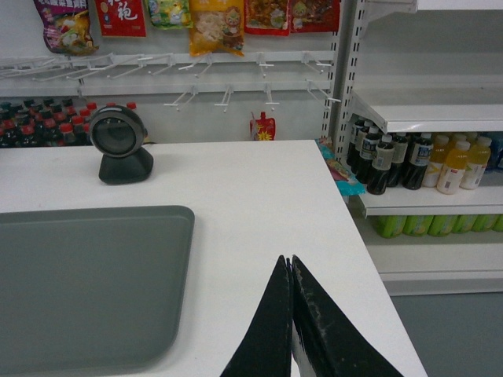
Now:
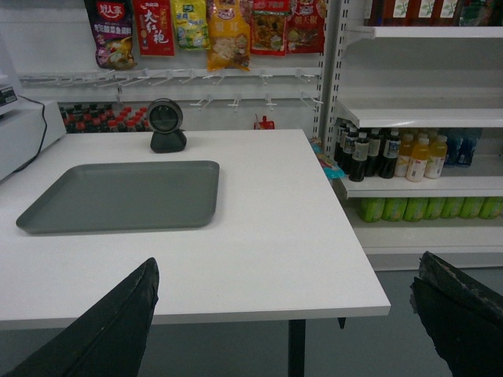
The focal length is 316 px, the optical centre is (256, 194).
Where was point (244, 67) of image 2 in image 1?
[237, 51]
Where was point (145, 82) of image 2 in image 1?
[112, 71]
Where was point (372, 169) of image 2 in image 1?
[396, 177]
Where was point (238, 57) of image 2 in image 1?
[229, 38]
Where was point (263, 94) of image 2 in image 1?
[261, 85]
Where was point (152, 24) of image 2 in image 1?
out of view
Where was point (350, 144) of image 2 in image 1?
[370, 148]
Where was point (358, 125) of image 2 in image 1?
[385, 128]
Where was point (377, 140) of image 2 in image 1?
[404, 144]
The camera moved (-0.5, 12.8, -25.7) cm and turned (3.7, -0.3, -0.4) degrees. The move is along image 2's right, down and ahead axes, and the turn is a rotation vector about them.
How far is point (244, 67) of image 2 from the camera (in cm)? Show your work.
In image 1: (237, 51)
Lens distortion: small
Without the rotation = (237, 51) rotated by (-3.7, 0.3, 0.4) degrees = (240, 75)
Disparity in y = 75 - 67 = 8 px, too small to triangulate
Estimated depth ≈ 130.8 cm
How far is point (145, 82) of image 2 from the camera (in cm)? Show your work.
In image 1: (112, 71)
Lens distortion: small
Without the rotation = (112, 71) rotated by (-3.7, 0.3, 0.4) degrees = (118, 93)
Disparity in x = 118 - 145 = -27 px
Pixels from centre = 118 - 256 = -138 px
Depth = (focal length · move right - pixels from centre · move ahead) / disparity = (316 · (-0.5) - (-138) · (-25.7)) / (-27) = (-158 - 3546.6) / (-27) = -3704.6 / (-27) = 137.2 cm
